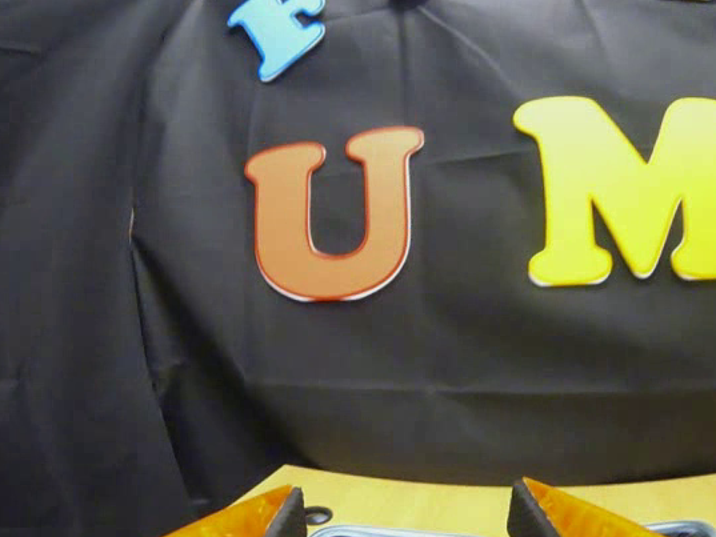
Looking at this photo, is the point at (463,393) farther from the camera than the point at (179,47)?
no

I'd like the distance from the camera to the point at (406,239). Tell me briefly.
Maybe 23.9 inches.

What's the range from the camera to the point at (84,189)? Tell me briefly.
Its depth is about 25.5 inches.

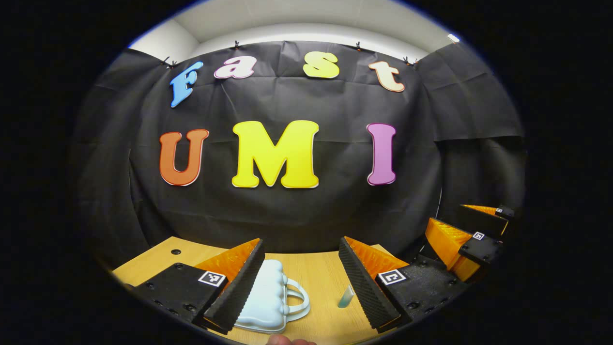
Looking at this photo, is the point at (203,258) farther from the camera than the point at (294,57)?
no

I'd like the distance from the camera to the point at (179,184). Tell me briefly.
Maybe 20.3 inches.

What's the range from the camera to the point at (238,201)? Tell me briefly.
Its depth is about 21.9 inches.

